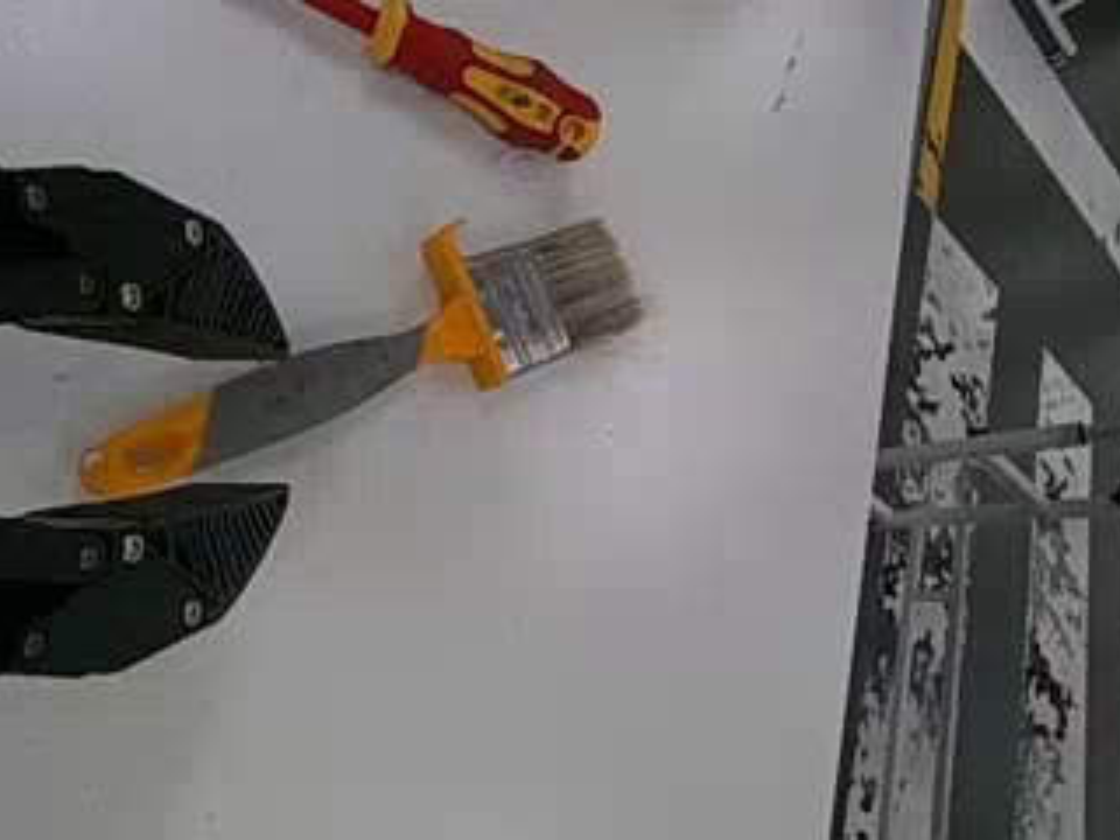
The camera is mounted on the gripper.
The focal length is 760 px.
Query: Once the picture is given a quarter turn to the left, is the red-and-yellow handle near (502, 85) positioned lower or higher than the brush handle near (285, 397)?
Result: higher
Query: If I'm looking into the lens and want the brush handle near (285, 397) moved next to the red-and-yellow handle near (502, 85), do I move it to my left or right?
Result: left
